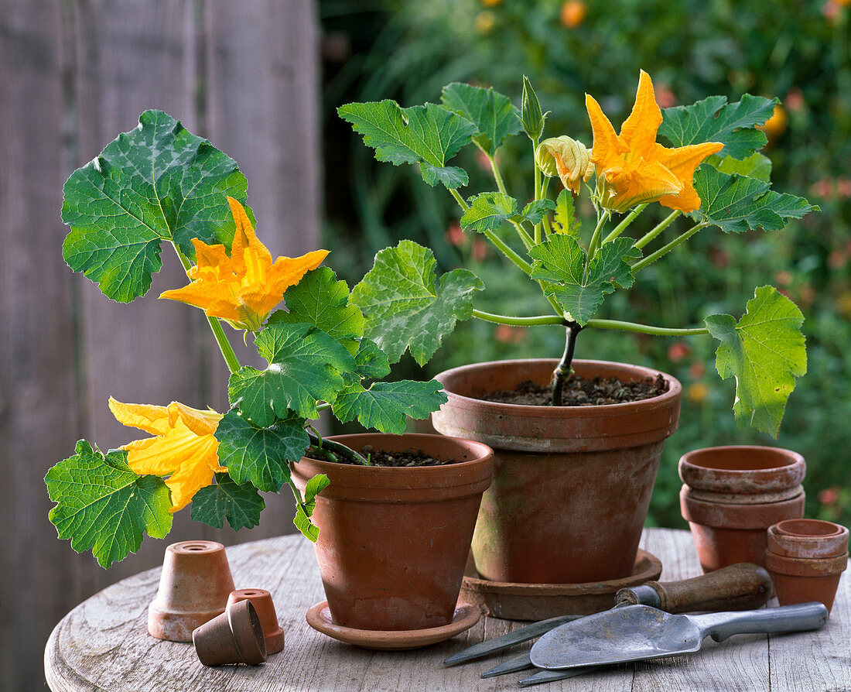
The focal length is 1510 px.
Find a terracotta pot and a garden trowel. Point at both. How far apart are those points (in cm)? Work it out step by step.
Terracotta pot: at (560, 471), depth ≈ 142.3 cm
Garden trowel: at (661, 633), depth ≈ 134.8 cm
Offset across the image ≈ 16.2 cm
Depth offset = 142.3 - 134.8 = 7.5 cm
Straight-line distance = sqrt(offset across the image^2 + depth offset^2) = sqrt(16.2^2 + 7.5^2) = 17.9 cm
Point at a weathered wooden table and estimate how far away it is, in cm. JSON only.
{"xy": [336, 666], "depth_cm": 133.8}
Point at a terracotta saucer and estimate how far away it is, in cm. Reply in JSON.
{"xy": [551, 592], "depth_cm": 143.0}
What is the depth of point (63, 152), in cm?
199.7
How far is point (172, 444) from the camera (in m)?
1.333
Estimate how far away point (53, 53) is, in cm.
198.3
